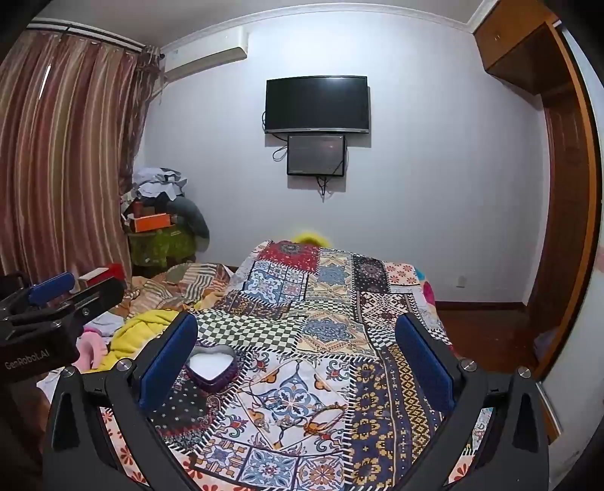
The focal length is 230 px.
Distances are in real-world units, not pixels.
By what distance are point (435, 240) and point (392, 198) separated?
0.451 meters

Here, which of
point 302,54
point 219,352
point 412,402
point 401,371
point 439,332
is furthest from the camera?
point 302,54

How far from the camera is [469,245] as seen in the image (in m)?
1.424

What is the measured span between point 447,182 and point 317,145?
0.961m

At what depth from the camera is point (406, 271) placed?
2.908 ft

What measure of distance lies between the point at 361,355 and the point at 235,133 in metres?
1.734

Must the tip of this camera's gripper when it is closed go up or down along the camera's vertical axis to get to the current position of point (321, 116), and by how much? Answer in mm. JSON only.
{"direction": "up", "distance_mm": 927}

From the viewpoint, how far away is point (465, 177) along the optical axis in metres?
1.300

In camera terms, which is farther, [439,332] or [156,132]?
[156,132]

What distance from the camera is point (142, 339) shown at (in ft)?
1.628

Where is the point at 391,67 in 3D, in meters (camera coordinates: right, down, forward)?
(0.706, -1.328, 1.198)

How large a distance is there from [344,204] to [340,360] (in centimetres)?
132.5

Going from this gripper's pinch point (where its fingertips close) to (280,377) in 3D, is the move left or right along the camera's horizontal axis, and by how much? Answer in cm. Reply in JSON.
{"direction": "left", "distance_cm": 2.6}

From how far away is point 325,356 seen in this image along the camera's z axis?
1.337ft

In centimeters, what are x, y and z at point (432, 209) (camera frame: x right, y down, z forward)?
(97.6, -29.0, 143.6)

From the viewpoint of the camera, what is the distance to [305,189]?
1.618m

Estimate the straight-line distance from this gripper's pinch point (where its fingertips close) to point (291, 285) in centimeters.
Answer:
71.4

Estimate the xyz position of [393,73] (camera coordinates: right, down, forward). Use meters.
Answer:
(0.716, -1.268, 1.213)

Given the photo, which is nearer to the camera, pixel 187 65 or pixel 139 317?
pixel 139 317

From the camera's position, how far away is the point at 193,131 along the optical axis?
5.509 ft

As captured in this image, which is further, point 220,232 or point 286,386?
point 220,232

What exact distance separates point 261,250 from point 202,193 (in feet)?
3.662

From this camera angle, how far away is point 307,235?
1.717 metres

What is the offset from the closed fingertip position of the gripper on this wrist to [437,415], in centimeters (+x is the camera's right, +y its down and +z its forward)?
(19.5, 19.0, 8.4)

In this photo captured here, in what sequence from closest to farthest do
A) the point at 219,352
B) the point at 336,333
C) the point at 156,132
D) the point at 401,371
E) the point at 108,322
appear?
1. the point at 401,371
2. the point at 219,352
3. the point at 336,333
4. the point at 108,322
5. the point at 156,132

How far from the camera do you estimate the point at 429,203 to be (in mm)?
1432

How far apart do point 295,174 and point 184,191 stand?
1.010 m
